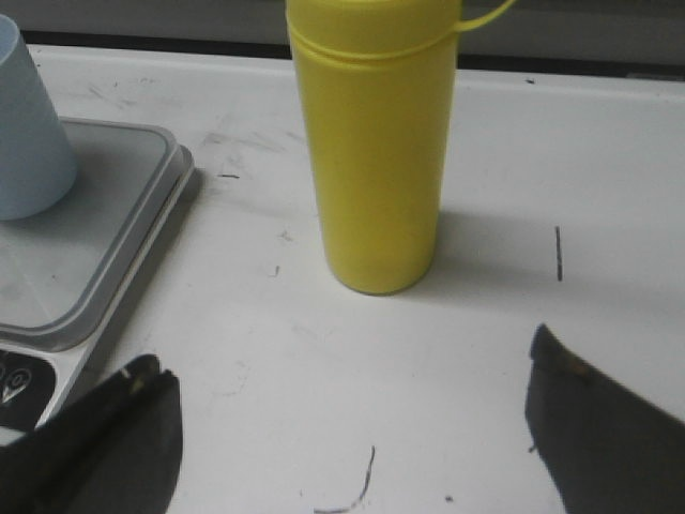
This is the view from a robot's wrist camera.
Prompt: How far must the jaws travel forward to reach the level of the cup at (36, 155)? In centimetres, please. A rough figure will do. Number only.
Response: 16

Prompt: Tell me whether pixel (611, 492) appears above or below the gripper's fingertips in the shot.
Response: below

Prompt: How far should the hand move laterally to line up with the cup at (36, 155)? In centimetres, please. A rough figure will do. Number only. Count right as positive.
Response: -15

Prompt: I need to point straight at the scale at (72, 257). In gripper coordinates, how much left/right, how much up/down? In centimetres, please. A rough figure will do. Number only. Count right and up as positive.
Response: [-14, -3]

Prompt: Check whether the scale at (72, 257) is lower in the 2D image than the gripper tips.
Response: no

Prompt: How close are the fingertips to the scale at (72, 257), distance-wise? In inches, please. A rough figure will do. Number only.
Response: 8

